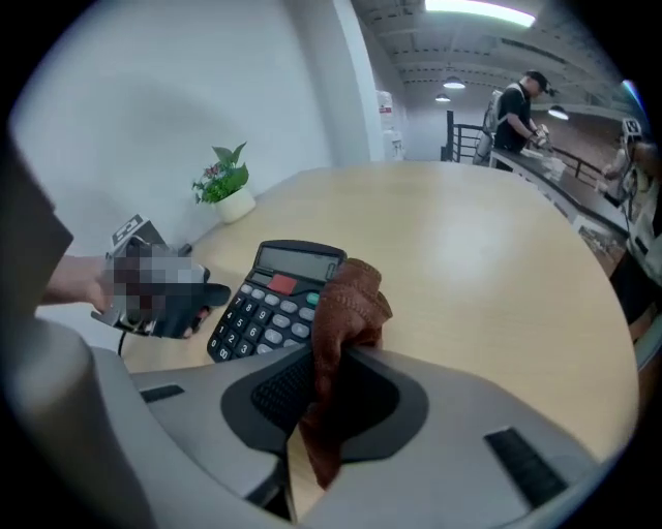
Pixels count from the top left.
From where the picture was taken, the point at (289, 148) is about six hundred ninety-two millimetres away.
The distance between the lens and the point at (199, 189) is three hundred fifty-two millimetres.
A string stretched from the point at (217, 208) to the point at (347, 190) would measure three hundred ninety millimetres.
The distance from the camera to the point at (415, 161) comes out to four hundred ninety-seven millimetres.
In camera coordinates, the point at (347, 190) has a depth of three hundred eighty-two millimetres.
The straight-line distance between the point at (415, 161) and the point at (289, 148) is six hundred twelve millimetres.
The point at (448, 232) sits one hundred eighty-eight millimetres from the camera.
